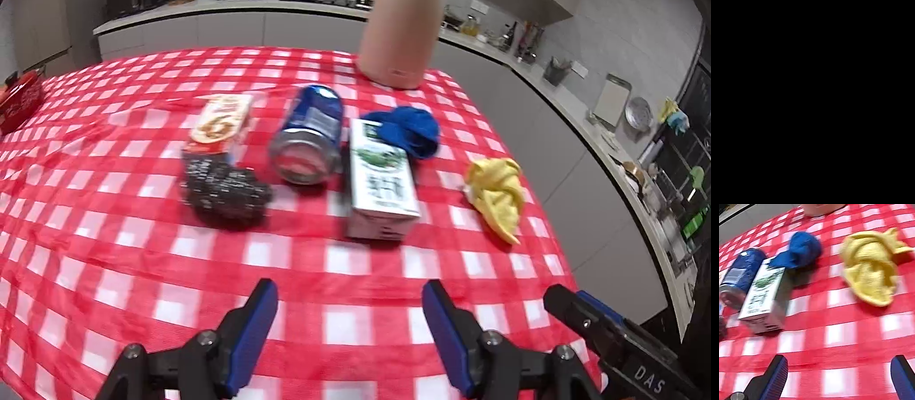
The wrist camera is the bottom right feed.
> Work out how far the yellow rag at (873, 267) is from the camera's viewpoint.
The camera is 22.0 cm from the yellow rag at (873, 267).
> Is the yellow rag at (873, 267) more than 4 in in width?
No.
